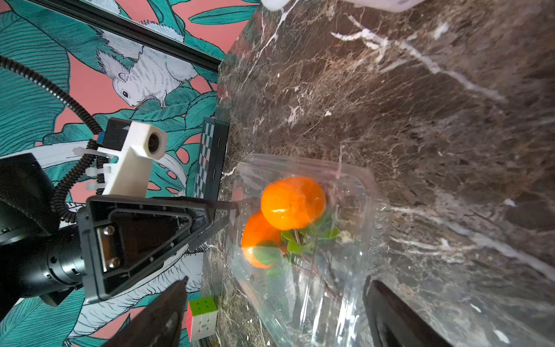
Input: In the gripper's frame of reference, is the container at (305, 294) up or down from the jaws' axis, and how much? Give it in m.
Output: The gripper should go 0.119 meters down.
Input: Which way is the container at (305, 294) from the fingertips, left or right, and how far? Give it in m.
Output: Just about 0.033 meters to the right.
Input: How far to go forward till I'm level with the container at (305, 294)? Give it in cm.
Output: The container at (305, 294): 7.9 centimeters.
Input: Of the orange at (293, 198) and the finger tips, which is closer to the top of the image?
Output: The orange at (293, 198) is nearer the top of the image than the finger tips.
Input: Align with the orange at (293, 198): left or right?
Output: Easy: right.
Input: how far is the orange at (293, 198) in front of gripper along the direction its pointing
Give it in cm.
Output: Something like 8.5 centimeters.
